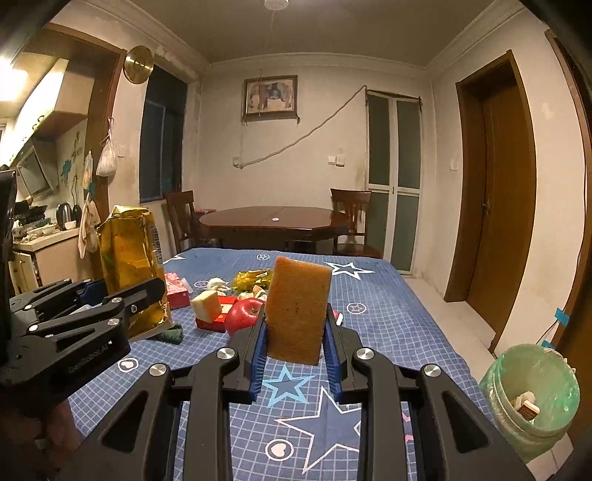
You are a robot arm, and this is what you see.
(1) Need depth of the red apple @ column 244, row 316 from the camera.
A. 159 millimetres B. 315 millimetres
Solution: B
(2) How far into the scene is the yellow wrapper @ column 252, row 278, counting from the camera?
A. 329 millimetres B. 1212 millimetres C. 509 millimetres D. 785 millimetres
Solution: C
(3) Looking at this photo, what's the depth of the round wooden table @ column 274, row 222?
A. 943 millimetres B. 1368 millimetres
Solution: B
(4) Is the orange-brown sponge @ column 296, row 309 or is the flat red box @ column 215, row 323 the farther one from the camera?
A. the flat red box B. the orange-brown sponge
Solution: A
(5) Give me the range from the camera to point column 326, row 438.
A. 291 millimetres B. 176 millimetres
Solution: B
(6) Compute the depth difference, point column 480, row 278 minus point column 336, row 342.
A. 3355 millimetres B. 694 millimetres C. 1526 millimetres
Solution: C
